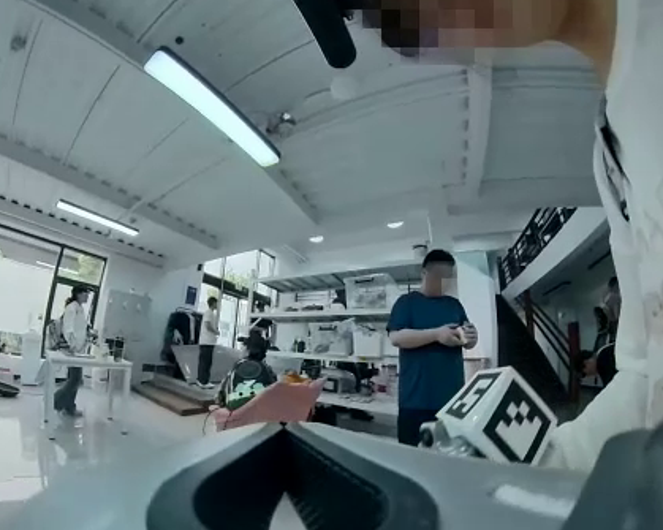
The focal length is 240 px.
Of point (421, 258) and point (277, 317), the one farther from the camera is point (277, 317).
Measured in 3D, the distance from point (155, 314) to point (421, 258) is 5.1 m.
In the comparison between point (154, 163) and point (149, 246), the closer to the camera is point (154, 163).
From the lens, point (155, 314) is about 4.1 m away.
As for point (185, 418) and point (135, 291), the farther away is point (135, 291).
